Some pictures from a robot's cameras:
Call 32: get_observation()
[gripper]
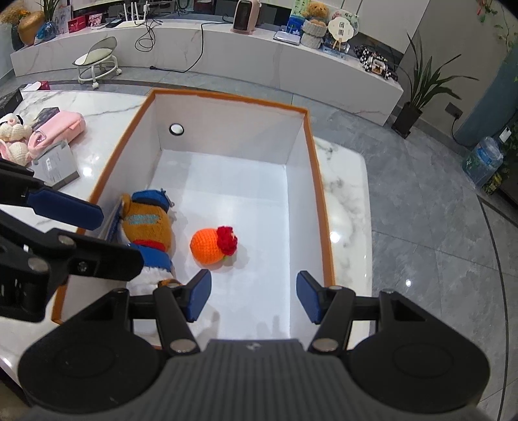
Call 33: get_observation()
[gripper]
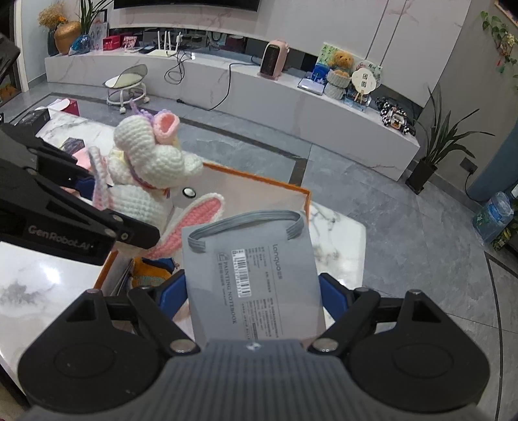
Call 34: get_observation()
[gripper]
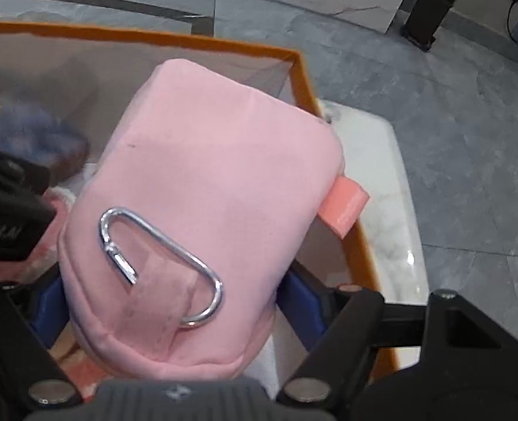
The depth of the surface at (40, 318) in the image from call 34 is 97 millimetres.
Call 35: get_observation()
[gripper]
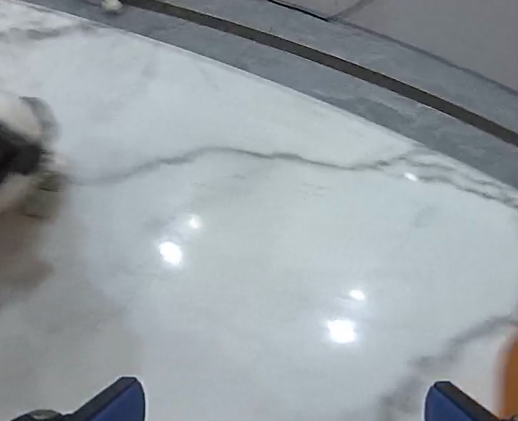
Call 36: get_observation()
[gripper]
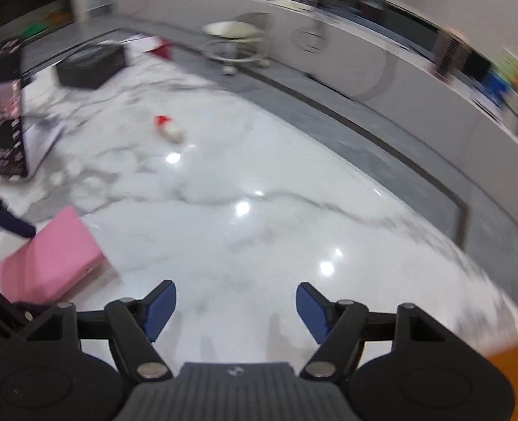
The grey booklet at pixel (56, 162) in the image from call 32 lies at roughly 296 millimetres from the camera.
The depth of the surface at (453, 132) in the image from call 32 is 1413 millimetres.
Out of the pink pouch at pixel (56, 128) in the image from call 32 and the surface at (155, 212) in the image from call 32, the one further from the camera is the pink pouch at pixel (56, 128) in the image from call 32.
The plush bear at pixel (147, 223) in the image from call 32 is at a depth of 236 millimetres.
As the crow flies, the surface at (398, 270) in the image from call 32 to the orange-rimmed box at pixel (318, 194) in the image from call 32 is 786 millimetres.
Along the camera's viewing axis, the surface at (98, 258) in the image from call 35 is 306 millimetres out.
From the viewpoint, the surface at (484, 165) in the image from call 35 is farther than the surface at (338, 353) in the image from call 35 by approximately 778 millimetres.
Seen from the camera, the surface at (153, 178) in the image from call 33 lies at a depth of 167 millimetres.
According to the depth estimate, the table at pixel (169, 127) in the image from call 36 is 318 millimetres from the camera.
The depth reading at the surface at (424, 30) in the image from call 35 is 1300 millimetres.
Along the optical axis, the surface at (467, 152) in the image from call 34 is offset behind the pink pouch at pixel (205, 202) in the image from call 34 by 1057 millimetres.
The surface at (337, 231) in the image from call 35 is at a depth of 339 millimetres.
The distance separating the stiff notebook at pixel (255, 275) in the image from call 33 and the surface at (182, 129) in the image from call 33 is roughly 1334 millimetres.
